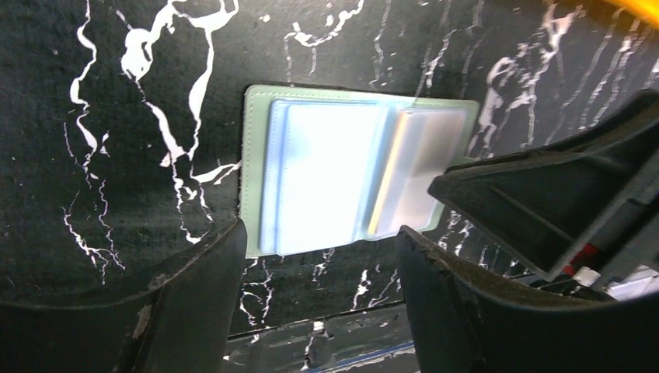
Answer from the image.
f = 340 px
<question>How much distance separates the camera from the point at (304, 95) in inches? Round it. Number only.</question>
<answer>7</answer>
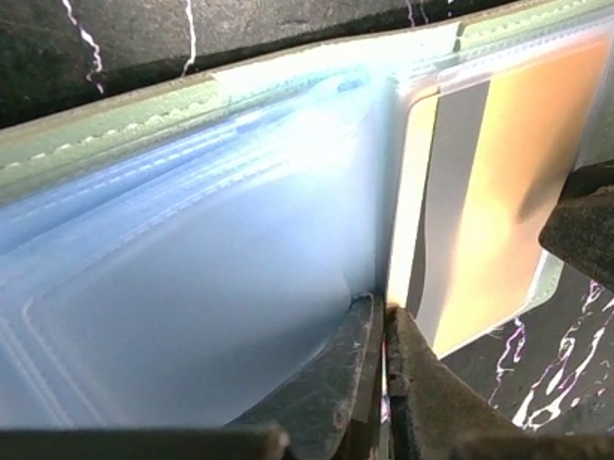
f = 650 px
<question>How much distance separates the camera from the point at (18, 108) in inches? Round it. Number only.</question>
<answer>3</answer>
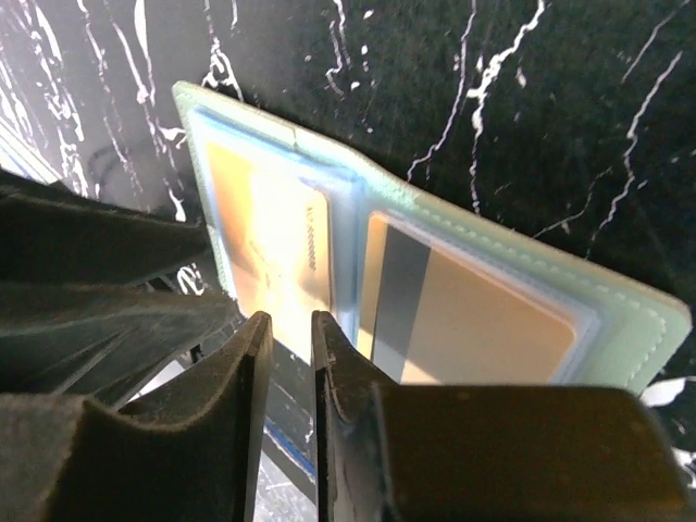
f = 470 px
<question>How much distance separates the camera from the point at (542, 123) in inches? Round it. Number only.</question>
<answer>4</answer>
